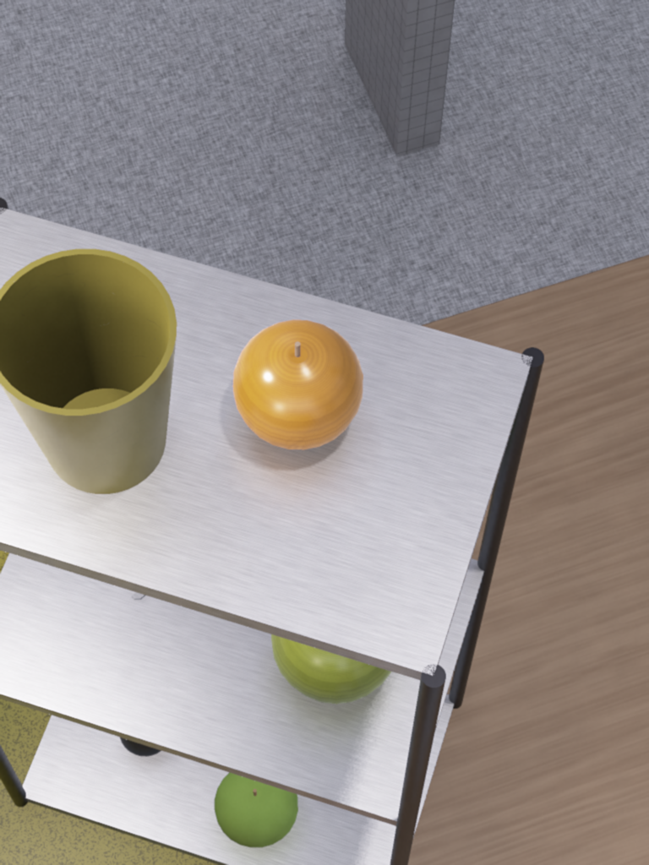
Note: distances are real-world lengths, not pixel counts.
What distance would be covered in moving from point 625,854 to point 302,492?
592 mm

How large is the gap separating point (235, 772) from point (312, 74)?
1896 mm

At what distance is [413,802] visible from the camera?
0.974 m

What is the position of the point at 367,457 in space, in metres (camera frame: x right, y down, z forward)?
(0.021, 0.012, 0.851)

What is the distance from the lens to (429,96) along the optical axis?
8.554 feet

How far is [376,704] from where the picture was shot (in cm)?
107.0

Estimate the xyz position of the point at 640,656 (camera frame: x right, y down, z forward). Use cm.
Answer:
(24.6, 17.5, 137.6)

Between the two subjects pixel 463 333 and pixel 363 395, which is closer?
pixel 363 395

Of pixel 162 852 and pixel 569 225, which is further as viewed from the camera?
pixel 569 225

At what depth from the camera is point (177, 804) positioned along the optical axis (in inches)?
51.54

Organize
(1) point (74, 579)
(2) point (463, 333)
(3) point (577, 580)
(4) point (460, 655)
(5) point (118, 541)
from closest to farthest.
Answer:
(5) point (118, 541)
(1) point (74, 579)
(4) point (460, 655)
(3) point (577, 580)
(2) point (463, 333)

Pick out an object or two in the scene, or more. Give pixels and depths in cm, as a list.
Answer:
- cup (90, 359): 84.2 cm

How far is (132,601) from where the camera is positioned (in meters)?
1.099

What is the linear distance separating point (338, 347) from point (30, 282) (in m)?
0.144

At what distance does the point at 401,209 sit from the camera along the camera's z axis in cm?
267.6

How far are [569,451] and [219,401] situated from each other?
0.646 meters

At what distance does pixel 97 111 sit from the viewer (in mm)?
2756

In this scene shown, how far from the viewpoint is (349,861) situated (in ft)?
4.235
